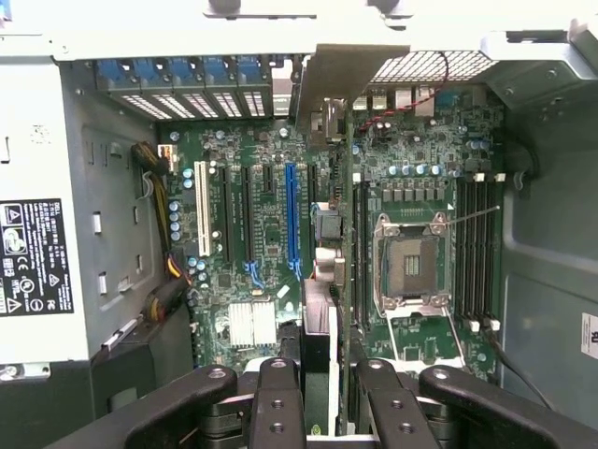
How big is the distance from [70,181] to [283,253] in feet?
0.644

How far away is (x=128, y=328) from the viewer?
25.6 cm

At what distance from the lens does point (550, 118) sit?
0.291m

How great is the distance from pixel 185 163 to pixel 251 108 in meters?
0.086

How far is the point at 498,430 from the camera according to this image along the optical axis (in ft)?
0.292

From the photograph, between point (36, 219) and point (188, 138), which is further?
point (188, 138)

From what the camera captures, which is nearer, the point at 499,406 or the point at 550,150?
the point at 499,406

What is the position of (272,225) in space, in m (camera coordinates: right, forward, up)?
(-0.024, 0.349, 0.003)

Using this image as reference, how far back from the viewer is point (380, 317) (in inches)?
14.27

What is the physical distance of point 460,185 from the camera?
35.1cm

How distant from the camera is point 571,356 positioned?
0.282 metres

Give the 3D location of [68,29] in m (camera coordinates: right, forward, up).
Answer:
(-0.118, 0.187, 0.102)

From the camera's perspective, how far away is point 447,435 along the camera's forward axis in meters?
0.100

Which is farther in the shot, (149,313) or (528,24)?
(149,313)

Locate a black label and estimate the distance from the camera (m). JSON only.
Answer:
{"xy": [33, 257], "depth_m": 0.200}

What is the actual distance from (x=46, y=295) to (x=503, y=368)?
0.400 m

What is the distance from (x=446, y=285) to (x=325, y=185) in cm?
15.5

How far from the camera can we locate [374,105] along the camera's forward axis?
0.328m
